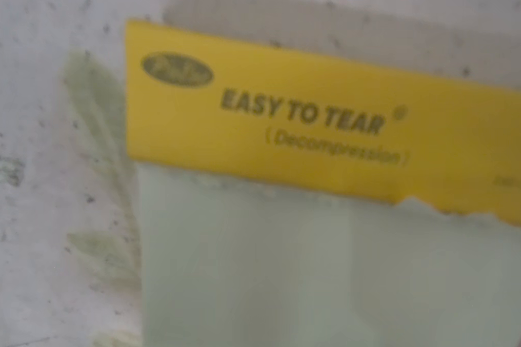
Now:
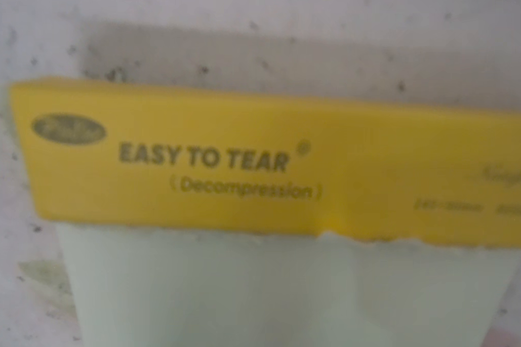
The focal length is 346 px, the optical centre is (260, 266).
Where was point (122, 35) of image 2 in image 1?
[199, 6]
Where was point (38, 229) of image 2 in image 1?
[91, 199]
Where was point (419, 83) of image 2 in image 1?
[484, 69]
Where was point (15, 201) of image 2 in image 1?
[71, 170]
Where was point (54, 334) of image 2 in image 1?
[95, 307]
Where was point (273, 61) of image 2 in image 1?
[345, 40]
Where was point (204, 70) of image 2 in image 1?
[276, 46]
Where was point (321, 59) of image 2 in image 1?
[393, 40]
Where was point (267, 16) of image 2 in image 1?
out of view
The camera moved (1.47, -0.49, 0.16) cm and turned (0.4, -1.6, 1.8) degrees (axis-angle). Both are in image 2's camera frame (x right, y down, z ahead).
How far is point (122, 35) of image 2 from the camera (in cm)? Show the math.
Same point in image 1: (199, 6)
Lens distortion: small, but non-square pixels can throw off triangulation
Depth ~ 6.5 cm
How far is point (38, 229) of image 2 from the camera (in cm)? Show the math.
Same point in image 1: (91, 199)
Lens distortion: small
With the camera's turn undone = (91, 199) rotated by (-0.4, 1.6, -1.8) degrees = (101, 207)
Parallax in x = 101 - 38 = 63 px
Pixels from centre = 101 - 260 = -159 px
Depth = (focal length * move right - pixels from centre * move ahead) / parallax = (346 * 1.47 - (-159) * 0.16) / 63 = (508.62 - (-25.44)) / 63 = 534.06 / 63 = 8.5 cm
